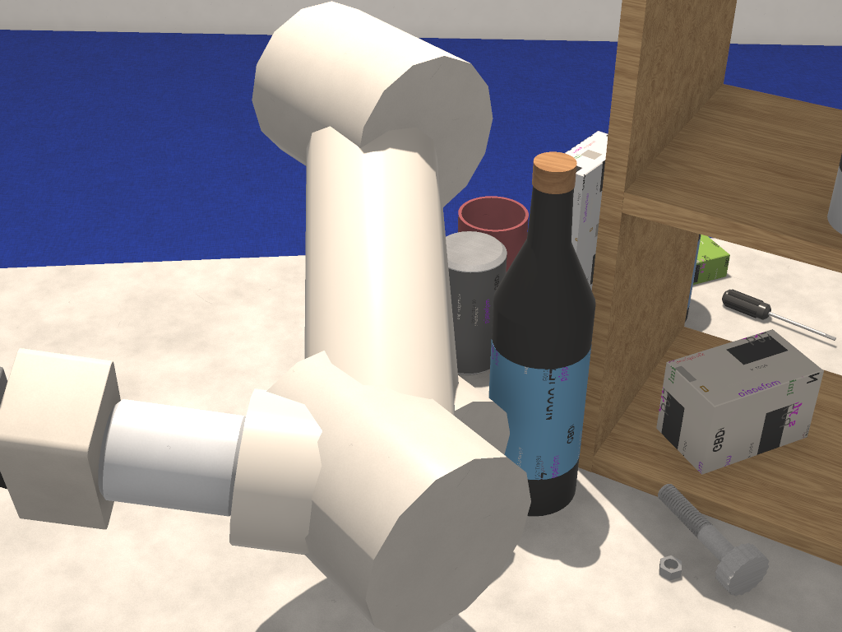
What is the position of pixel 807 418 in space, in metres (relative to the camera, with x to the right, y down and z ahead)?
(0.325, 0.086, 0.997)

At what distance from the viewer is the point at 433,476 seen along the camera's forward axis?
527mm

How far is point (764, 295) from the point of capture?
122.0cm

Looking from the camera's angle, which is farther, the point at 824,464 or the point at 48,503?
the point at 824,464

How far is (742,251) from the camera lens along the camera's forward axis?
129.1 cm

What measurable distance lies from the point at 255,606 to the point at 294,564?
0.049 meters

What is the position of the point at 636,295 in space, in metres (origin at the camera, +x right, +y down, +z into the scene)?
(0.174, -0.016, 0.957)

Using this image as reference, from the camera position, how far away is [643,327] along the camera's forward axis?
1.009 m

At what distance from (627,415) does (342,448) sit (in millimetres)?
531

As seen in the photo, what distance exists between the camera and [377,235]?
62.9 centimetres

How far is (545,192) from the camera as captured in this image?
0.814m

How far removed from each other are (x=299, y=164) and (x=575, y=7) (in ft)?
3.791

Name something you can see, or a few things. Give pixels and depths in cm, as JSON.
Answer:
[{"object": "bolt", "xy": [734, 562], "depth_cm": 87.1}, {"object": "can", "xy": [474, 295], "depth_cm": 105.3}]

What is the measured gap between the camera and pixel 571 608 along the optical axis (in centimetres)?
87.8

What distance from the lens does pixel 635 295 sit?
955 millimetres

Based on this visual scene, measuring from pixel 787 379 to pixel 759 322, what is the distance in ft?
0.750

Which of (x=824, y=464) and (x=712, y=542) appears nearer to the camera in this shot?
(x=712, y=542)

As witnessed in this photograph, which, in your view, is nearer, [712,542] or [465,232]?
[712,542]
